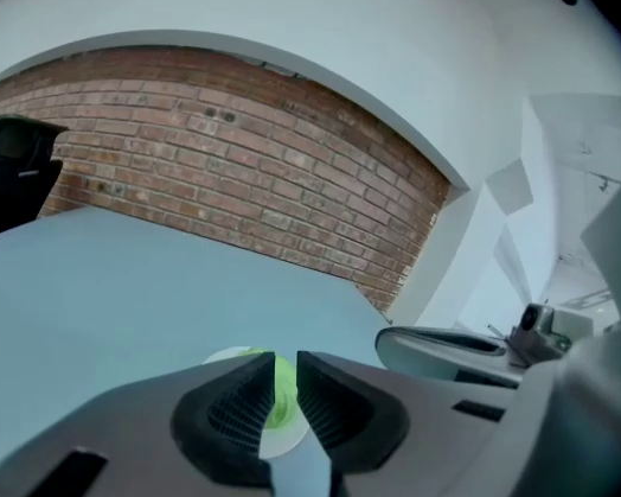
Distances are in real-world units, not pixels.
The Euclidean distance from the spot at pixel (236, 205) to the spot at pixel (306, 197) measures 256 mm.
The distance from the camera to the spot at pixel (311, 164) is 629 mm.
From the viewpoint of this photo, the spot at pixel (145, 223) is 483 mm away.
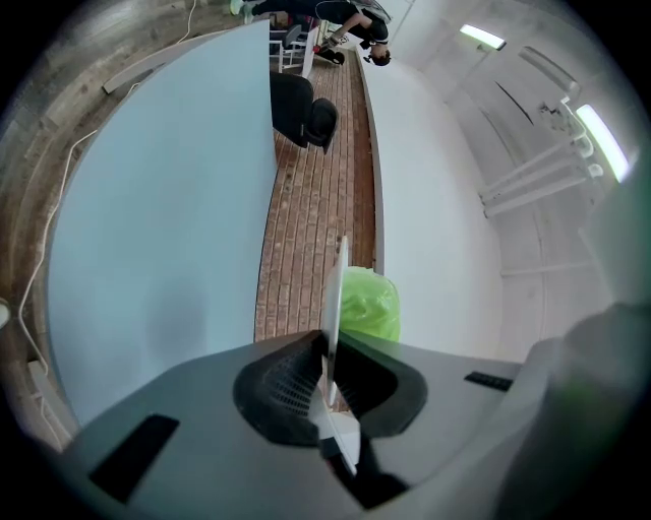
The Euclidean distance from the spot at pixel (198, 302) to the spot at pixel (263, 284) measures 506 mm.
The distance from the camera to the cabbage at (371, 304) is 112 mm.
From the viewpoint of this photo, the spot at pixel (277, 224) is 834 mm away.
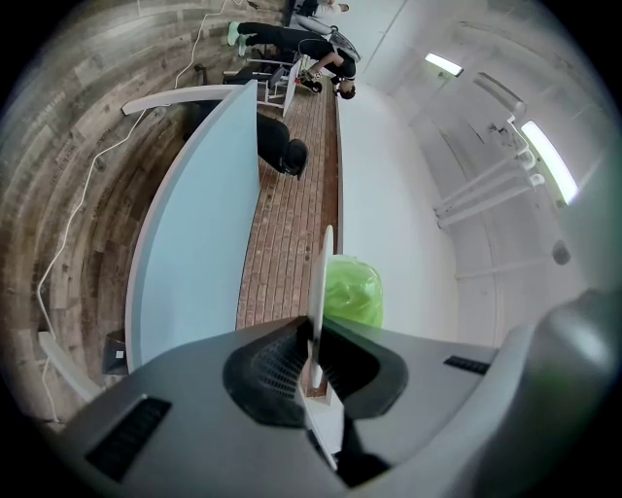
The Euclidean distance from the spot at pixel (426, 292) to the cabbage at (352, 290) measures 1507 mm.
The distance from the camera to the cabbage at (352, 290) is 110 mm.
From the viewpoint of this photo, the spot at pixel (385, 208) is 1232 mm away.
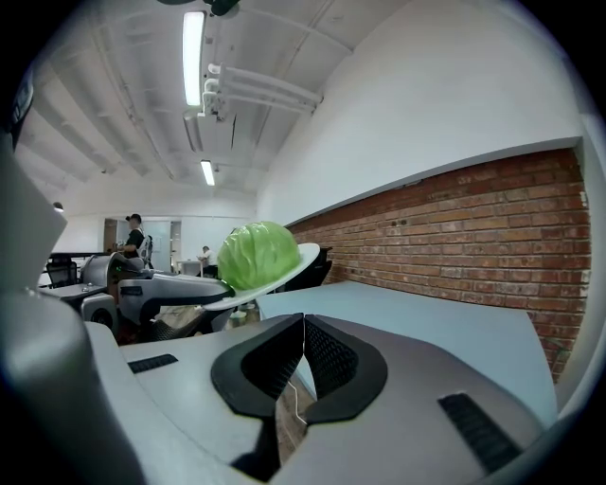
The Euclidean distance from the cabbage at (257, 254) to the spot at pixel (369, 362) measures 115 mm.
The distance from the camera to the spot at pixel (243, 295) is 124 mm.
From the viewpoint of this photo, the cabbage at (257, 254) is 127 mm away.
